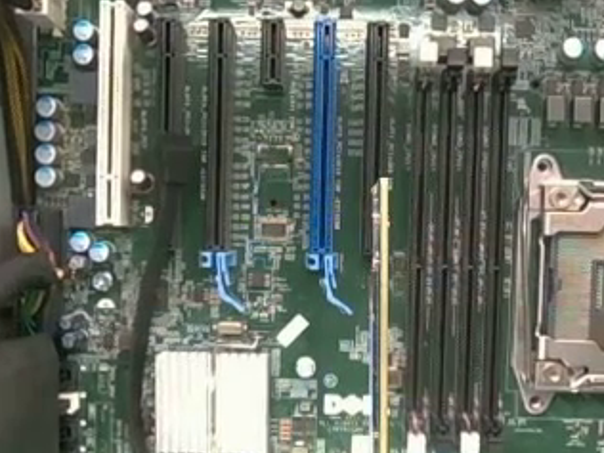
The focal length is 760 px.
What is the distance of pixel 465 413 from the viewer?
0.958 feet

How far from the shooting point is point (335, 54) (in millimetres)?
299

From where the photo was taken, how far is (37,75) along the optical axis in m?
0.30

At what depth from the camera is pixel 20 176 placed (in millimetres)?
299

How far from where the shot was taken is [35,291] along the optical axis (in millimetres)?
269

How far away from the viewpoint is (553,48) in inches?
11.67

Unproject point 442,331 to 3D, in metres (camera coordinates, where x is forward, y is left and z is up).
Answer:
(0.294, -0.056, -0.042)

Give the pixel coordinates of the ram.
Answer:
(385,354)

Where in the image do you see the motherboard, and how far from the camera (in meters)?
(276, 165), 0.302 meters

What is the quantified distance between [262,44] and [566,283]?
151 millimetres

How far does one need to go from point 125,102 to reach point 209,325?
0.306 feet

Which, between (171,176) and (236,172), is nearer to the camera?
(171,176)

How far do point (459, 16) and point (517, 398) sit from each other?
0.504ft

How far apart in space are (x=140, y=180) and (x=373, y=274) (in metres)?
0.10

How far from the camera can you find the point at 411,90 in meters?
0.30

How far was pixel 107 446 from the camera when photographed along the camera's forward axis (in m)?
0.30

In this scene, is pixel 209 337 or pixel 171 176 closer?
pixel 171 176

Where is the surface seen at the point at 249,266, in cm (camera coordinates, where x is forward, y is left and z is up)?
(30.2, 2.1, -1.6)
